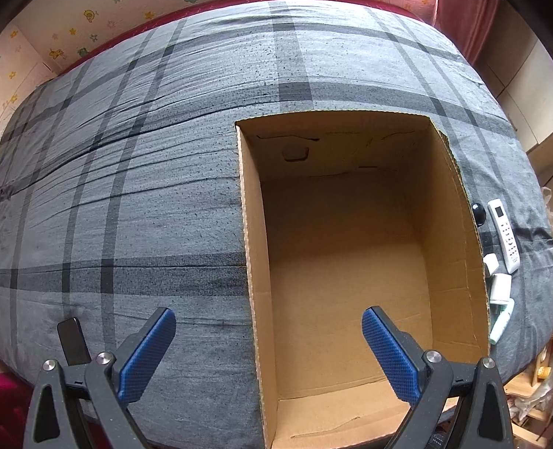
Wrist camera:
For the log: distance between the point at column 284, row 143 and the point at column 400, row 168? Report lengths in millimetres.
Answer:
176
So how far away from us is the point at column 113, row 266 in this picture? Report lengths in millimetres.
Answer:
276
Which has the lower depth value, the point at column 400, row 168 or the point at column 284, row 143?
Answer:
point at column 284, row 143
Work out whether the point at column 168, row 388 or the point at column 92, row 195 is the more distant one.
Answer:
point at column 92, row 195
